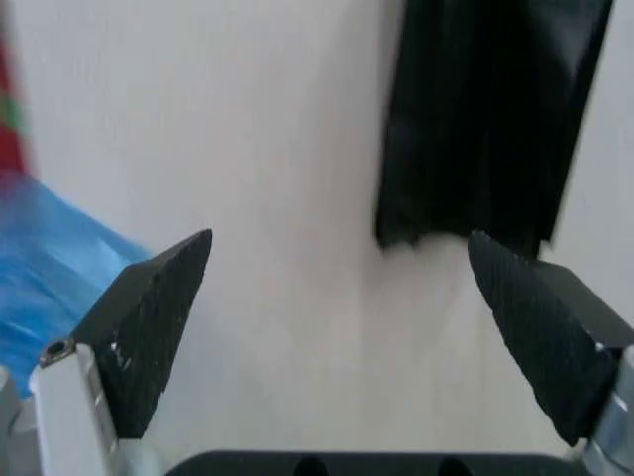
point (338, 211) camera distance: 0.453 m.
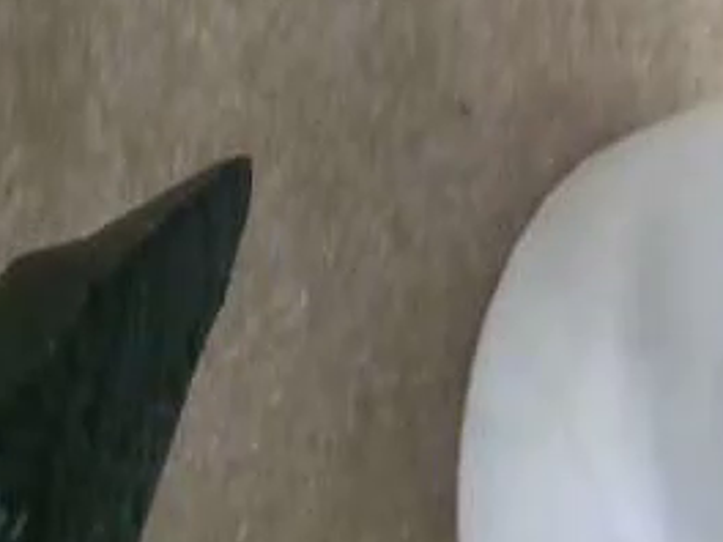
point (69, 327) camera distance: 0.091 m.
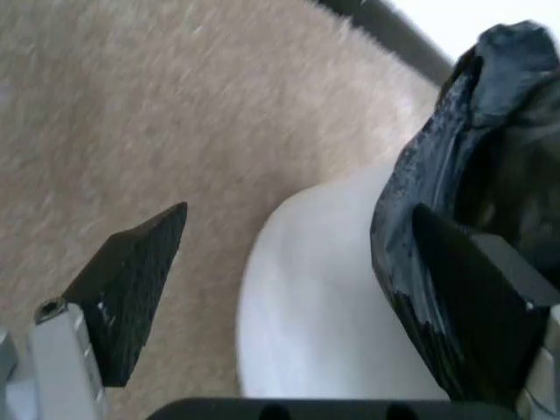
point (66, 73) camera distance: 0.187 m.
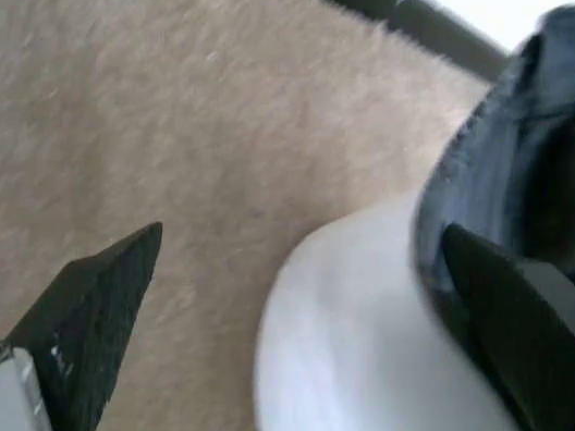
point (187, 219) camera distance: 0.270 m.
